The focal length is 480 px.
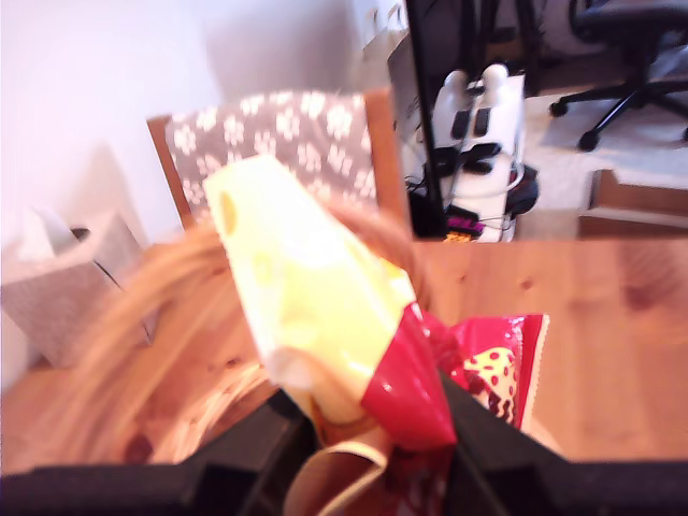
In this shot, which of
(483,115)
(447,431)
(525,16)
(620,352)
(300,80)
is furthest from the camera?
(525,16)

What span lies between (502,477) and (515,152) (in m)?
1.42

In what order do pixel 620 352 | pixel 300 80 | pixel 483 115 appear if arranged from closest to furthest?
1. pixel 620 352
2. pixel 300 80
3. pixel 483 115

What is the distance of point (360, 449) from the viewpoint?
89mm

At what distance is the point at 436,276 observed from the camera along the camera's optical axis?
19.97 inches

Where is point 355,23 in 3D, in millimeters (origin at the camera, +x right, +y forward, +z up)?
(11, 1357, 669)

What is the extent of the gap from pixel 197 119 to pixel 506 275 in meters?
0.40

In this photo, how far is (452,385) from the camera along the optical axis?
108 mm

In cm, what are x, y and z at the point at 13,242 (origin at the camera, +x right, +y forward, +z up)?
(-35.9, 51.9, 2.3)

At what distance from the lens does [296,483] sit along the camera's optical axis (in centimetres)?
9.5

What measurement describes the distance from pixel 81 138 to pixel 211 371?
352 millimetres

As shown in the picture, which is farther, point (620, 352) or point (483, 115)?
point (483, 115)

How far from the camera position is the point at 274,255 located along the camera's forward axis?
0.09 m

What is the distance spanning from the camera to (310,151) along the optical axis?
547 mm

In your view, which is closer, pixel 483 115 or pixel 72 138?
pixel 72 138

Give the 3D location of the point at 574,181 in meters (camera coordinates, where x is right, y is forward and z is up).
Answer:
(0.793, 1.737, 0.295)

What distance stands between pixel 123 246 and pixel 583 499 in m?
0.54

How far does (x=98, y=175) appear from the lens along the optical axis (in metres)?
0.63

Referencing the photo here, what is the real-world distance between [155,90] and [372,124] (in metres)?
0.39

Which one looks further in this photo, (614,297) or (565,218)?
(565,218)

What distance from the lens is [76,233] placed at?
1.701 ft

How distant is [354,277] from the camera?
0.09 meters

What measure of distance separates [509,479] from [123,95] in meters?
0.73
